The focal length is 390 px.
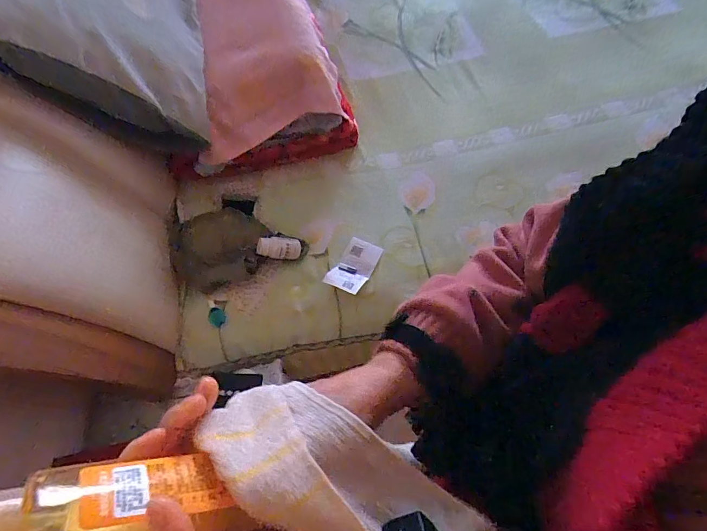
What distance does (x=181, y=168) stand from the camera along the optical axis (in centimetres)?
82.5

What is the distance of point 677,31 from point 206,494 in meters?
1.598

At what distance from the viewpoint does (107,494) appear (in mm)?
177

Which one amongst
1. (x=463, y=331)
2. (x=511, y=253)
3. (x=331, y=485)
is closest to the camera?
(x=331, y=485)

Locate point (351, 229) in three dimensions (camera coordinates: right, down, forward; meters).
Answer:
(-0.003, -0.079, 0.858)

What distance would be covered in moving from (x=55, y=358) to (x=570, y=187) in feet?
3.362

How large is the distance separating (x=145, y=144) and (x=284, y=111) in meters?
0.293

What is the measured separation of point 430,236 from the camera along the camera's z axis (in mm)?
854

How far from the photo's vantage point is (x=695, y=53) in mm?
1099

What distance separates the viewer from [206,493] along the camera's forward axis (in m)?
0.199

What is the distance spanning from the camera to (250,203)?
0.894 meters

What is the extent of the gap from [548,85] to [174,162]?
0.985m

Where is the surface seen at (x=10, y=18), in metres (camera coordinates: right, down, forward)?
(-0.479, -0.345, 0.540)

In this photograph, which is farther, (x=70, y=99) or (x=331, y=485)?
(x=70, y=99)

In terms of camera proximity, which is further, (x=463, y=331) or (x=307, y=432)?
(x=463, y=331)

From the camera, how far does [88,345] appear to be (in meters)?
0.587

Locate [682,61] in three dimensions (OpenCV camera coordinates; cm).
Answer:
(94.9, -58.7, 111.3)

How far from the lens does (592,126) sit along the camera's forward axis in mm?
959

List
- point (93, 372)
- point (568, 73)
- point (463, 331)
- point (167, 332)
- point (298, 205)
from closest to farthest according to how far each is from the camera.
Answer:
point (463, 331), point (93, 372), point (167, 332), point (298, 205), point (568, 73)

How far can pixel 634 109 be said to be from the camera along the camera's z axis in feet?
3.177

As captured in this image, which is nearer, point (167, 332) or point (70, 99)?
point (70, 99)

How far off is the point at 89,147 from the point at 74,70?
132 mm

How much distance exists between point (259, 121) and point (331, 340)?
50.8cm
